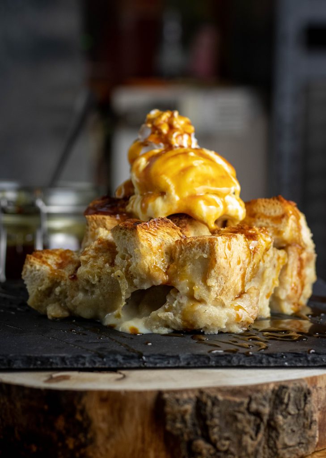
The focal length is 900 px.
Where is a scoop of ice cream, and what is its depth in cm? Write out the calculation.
Location: (179, 175)
Endpoints: (135, 141), (239, 221)
Size in pixels = sqrt((239 - 135)**2 + (221 - 141)**2) = 131 px
True size ~ 6.2 cm
Depth = focal length * true size / size in pixels = 900 * 6.2 / 131 = 42.6 cm
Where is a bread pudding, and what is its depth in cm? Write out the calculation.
Location: (178, 247)
Endpoints: (24, 265), (308, 231)
Size in pixels = sqrt((308 - 24)**2 + (265 - 231)**2) = 286 px
True size ~ 13.3 cm
Depth = focal length * true size / size in pixels = 900 * 13.3 / 286 = 41.9 cm
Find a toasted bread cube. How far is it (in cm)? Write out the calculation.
Location: (293, 246)
Endpoints: (273, 197), (302, 307)
Size in pixels = sqrt((302 - 273)**2 + (307 - 197)**2) = 114 px
True size ~ 5.6 cm
Depth = focal length * true size / size in pixels = 900 * 5.6 / 114 = 44.2 cm
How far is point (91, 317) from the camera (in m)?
0.419
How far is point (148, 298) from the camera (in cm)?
41.0
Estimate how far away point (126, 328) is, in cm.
39.6
